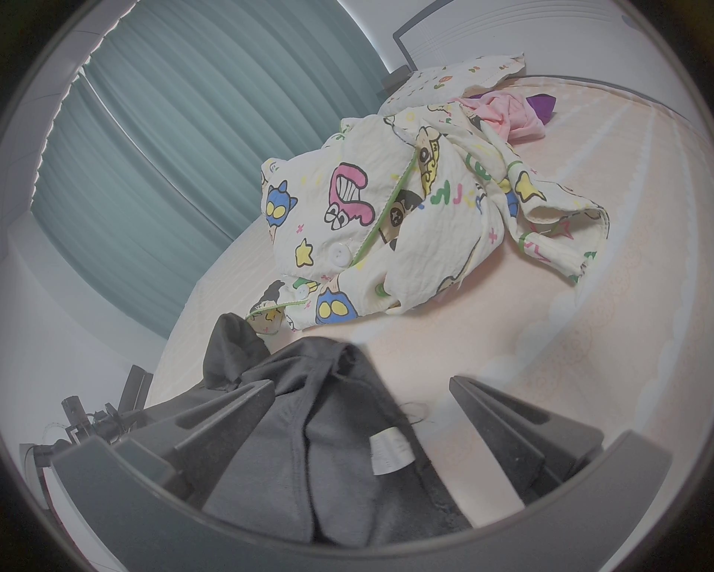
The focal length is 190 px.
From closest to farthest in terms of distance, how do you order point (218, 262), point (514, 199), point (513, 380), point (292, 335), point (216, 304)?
point (513, 380) → point (514, 199) → point (292, 335) → point (216, 304) → point (218, 262)

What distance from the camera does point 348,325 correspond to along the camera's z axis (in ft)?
0.514

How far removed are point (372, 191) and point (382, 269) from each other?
0.043m

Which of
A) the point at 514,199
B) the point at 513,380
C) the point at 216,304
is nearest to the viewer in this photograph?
the point at 513,380

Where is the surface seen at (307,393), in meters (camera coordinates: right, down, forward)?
(-0.033, 0.073, 0.119)

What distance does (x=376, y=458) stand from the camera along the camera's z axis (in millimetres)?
82

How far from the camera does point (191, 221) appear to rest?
115.4 centimetres

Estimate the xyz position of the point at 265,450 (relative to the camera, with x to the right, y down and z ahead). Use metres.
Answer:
(-0.073, 0.132, 0.117)

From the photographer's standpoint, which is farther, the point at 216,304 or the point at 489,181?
the point at 216,304

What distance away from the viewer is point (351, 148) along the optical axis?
9.9cm

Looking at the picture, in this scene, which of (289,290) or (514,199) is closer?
(514,199)

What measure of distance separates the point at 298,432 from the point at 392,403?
0.070m

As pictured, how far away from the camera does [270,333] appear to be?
21.2cm

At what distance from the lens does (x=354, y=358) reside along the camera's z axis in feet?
0.430

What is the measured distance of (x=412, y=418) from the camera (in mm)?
92

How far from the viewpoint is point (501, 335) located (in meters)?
0.091

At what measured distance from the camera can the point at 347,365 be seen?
0.128m

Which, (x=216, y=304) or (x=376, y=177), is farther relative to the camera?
(x=216, y=304)

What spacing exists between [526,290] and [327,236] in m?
0.131

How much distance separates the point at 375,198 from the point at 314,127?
144.9 centimetres

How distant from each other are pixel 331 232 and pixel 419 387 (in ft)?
0.354

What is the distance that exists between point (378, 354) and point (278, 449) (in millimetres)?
107

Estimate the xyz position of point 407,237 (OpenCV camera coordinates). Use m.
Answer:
(0.025, -0.024, 0.089)
